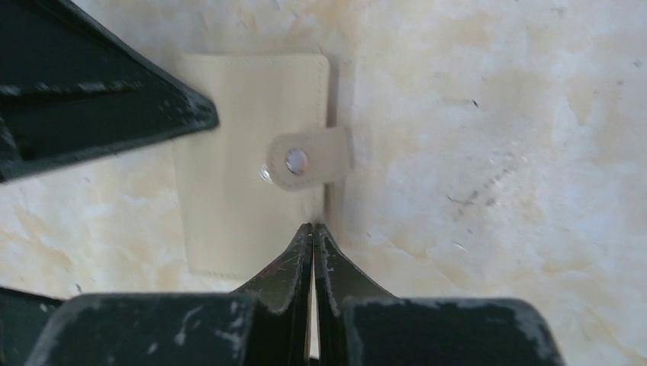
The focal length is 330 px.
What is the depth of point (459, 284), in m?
0.154
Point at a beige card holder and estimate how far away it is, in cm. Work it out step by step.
Position in the image: (246, 211)
Edge pixels: (175, 168), (349, 166)
Size in pixels = sqrt((349 - 175)^2 + (168 - 166)^2) = 174 px
Actual size ≈ 8.9 cm
Distance from the camera = focal length * actual size / size in pixels = 330 * 8.9 / 174 = 16.9 cm
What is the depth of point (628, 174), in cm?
13.6
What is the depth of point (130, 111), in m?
0.124
